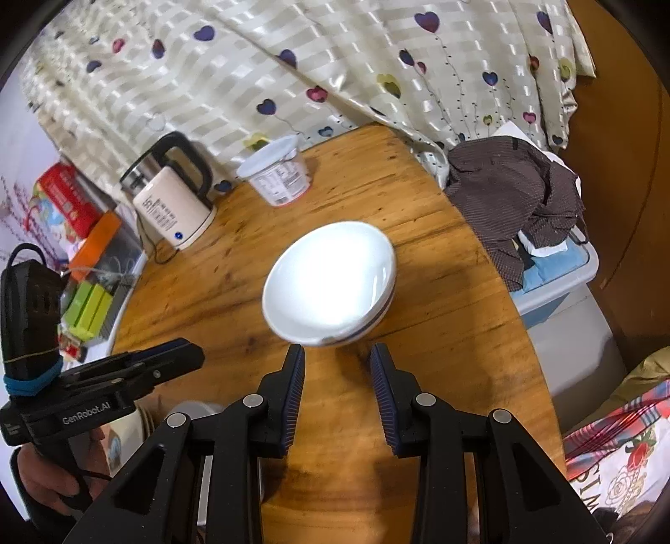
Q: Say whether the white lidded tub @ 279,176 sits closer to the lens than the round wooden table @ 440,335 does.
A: No.
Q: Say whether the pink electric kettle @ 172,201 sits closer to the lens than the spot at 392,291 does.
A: No.
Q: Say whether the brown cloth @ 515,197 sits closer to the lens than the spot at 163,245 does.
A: Yes.
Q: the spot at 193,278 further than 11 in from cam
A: Yes.
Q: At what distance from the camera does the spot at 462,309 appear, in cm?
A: From the lens, the spot at 462,309 is about 19.6 cm away.
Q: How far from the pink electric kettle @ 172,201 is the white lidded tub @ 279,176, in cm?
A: Between the white lidded tub @ 279,176 and the pink electric kettle @ 172,201, the distance is 27.6 cm.
